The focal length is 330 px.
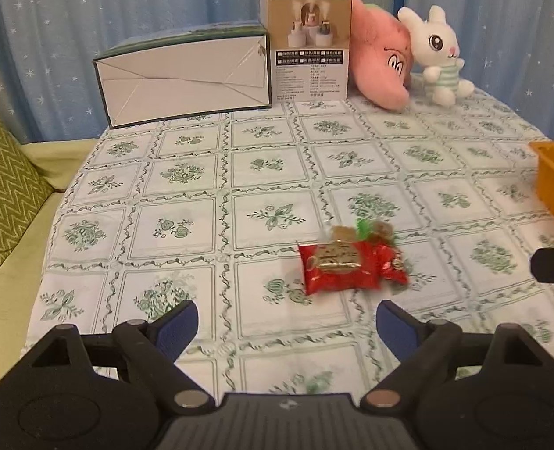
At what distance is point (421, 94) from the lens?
1.832 feet

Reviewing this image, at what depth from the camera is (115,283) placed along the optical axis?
26.4 cm

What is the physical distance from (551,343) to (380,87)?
441mm

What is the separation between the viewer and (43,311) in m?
0.237

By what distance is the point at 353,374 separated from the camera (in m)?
0.205

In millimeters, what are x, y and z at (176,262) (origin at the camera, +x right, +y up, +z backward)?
(-89, -33, -283)

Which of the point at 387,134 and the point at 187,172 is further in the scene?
the point at 387,134

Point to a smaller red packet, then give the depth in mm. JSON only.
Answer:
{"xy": [393, 263], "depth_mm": 249}

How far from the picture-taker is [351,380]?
20.1 centimetres

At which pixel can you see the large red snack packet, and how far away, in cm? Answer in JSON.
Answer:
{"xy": [338, 265], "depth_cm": 24.0}

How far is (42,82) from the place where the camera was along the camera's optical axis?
837 mm

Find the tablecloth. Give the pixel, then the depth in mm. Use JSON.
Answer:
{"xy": [191, 229], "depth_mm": 313}

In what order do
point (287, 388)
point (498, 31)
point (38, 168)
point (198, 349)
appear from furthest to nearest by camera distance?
1. point (38, 168)
2. point (498, 31)
3. point (198, 349)
4. point (287, 388)

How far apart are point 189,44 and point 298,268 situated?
14.56 inches

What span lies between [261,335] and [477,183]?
31.6 centimetres

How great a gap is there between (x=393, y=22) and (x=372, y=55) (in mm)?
84

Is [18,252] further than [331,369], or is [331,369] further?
[18,252]

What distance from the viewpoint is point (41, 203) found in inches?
35.32

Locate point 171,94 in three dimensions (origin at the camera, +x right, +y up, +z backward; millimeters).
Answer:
(-166, 204, -467)

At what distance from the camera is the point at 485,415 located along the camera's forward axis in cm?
4.7
